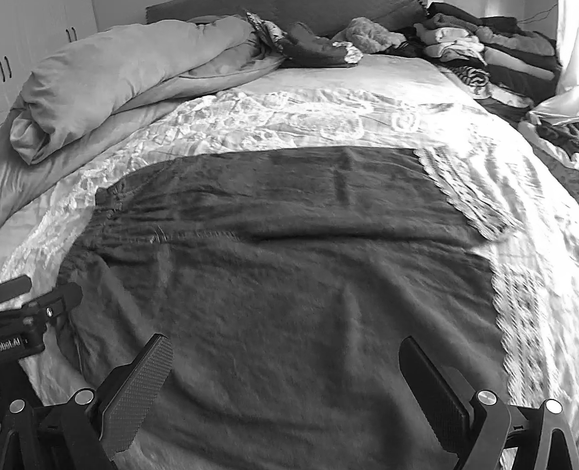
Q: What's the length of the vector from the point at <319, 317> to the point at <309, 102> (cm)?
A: 51.0
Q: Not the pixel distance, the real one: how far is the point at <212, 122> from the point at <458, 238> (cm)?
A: 47.5
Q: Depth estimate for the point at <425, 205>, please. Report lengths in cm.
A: 29.2
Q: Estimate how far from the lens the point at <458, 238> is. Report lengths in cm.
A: 23.9
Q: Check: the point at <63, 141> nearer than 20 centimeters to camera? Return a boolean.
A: False
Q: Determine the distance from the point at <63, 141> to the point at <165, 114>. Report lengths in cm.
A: 33.1
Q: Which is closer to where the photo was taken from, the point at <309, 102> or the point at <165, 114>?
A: point at <309, 102>
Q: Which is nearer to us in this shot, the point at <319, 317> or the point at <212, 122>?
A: point at <319, 317>
